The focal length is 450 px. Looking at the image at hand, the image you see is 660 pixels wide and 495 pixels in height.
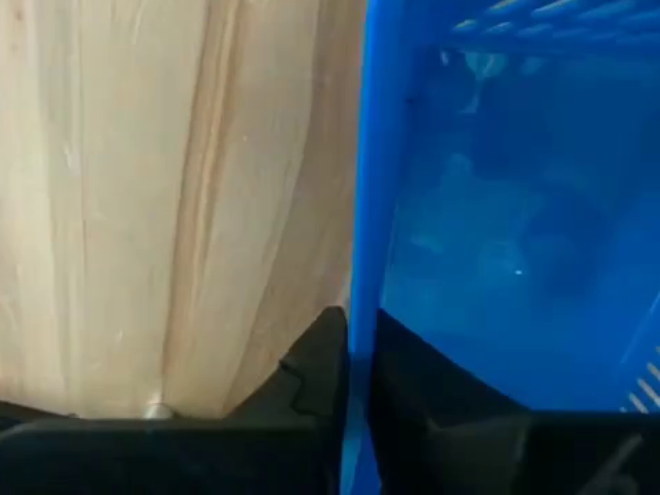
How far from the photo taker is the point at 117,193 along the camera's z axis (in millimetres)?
138

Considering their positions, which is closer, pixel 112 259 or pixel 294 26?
pixel 294 26

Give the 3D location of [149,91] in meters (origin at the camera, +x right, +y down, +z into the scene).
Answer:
(-0.051, -0.044, 0.122)

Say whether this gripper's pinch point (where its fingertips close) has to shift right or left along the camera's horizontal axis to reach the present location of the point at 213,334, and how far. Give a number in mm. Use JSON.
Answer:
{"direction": "left", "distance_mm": 50}

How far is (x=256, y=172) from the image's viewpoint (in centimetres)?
13.3

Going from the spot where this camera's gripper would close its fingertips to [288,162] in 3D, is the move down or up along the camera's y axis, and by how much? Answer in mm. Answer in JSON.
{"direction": "up", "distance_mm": 45}

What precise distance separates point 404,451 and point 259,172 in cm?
9.1

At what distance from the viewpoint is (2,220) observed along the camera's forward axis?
14.4 cm

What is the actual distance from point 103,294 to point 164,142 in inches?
2.57

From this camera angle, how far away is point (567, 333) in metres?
0.160

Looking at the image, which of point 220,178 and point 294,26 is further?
point 220,178

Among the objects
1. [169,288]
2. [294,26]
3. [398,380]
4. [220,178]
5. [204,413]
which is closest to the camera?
[398,380]

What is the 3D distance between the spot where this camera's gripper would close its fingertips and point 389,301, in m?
0.046

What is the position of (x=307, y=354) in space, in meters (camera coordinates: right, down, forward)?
(-0.004, 0.019, 0.077)

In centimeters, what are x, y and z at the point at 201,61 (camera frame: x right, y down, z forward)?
(-3.5, -5.0, 11.8)

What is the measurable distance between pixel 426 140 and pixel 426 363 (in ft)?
0.240

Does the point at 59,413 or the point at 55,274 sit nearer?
the point at 55,274

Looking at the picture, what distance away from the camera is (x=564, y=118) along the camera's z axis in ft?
0.407

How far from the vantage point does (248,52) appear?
0.117 metres

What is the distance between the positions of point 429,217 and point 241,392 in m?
0.105

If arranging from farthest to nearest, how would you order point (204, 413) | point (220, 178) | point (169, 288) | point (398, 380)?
point (204, 413) → point (169, 288) → point (220, 178) → point (398, 380)

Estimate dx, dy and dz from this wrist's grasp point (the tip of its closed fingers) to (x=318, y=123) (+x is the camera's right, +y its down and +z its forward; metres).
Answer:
(-0.009, -0.055, 0.015)

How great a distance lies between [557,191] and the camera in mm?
134

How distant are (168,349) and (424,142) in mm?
121

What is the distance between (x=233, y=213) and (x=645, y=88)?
120 millimetres

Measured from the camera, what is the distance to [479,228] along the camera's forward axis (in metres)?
0.141

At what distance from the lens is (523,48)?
11.5cm
